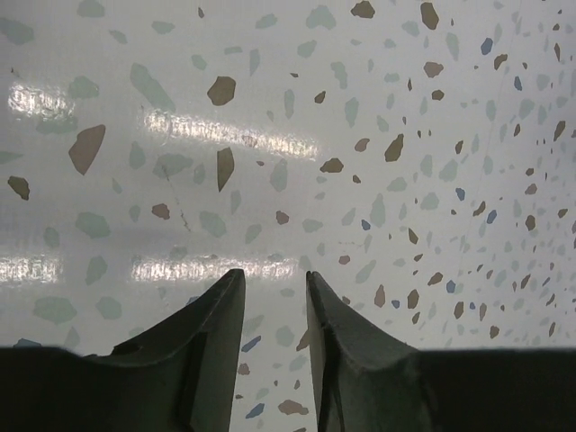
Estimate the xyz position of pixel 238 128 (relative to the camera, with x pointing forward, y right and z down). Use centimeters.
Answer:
(21.5, -3.4, -5.6)

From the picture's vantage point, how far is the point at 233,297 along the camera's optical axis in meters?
0.115

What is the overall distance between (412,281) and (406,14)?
21.5cm

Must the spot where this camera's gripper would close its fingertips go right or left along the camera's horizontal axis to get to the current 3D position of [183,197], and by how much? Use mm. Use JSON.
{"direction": "left", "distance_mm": 58}

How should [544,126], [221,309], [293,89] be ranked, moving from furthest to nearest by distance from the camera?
[544,126] → [293,89] → [221,309]

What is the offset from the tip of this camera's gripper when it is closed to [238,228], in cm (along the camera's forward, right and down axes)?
(8.0, -2.8, -1.8)

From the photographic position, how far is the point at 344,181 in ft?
0.848

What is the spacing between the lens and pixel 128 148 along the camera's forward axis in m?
0.190

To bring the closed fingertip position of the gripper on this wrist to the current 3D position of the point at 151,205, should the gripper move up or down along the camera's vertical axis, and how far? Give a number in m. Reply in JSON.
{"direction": "up", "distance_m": 0.032}

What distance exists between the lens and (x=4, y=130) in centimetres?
16.5

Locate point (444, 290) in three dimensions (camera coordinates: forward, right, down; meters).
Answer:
(0.337, 0.145, 0.069)

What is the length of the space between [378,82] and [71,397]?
26.3 centimetres

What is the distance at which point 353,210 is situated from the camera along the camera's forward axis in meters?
0.267

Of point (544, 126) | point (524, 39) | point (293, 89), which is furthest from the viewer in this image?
point (544, 126)

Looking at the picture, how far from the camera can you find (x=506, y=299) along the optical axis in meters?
0.390

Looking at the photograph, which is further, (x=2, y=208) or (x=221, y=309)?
(x=2, y=208)

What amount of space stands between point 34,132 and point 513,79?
373mm

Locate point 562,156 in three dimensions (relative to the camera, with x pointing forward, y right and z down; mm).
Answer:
(383, 298, -69)

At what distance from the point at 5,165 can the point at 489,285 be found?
413mm

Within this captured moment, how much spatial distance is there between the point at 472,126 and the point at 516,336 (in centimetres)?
27.0

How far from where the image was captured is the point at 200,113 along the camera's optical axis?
203 millimetres

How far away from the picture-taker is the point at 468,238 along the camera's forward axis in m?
0.338

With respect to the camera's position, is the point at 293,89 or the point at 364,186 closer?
the point at 293,89

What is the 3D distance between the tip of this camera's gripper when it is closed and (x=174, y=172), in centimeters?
9.7

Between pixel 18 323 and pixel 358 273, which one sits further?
pixel 358 273

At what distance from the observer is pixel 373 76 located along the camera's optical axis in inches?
9.91
